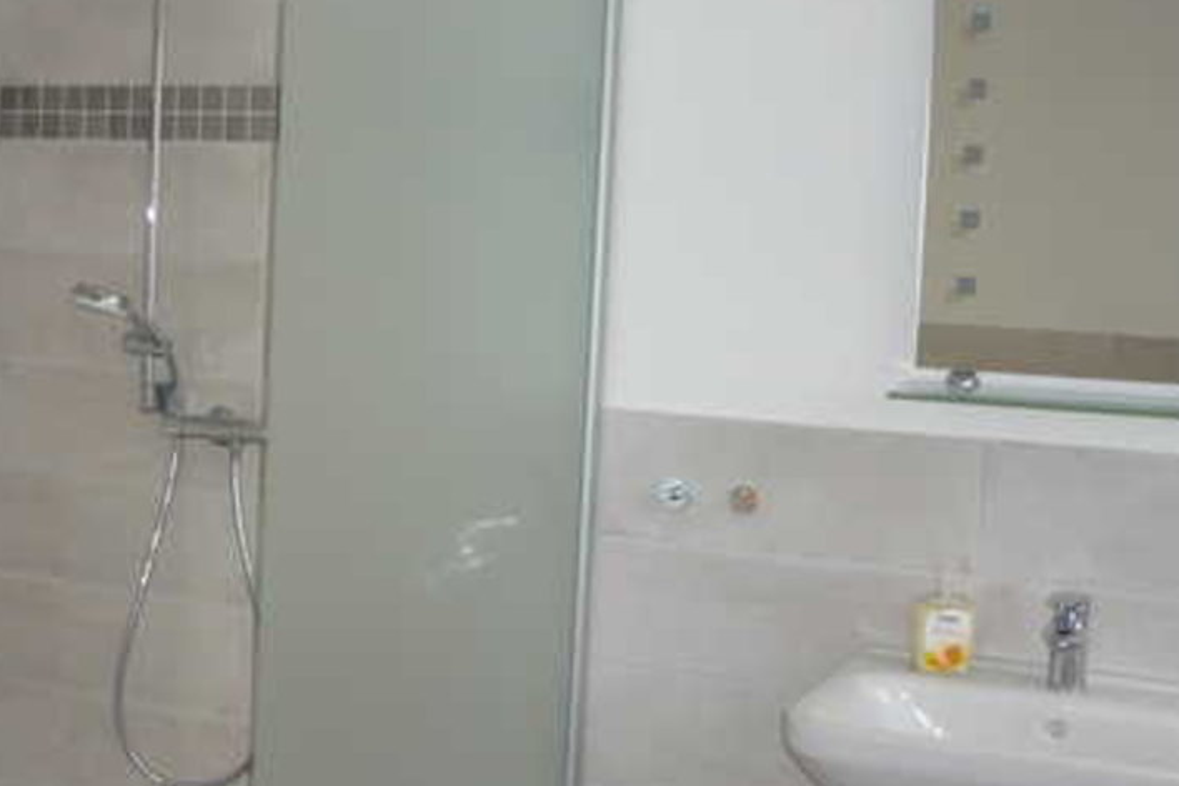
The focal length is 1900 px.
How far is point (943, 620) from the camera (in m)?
2.63
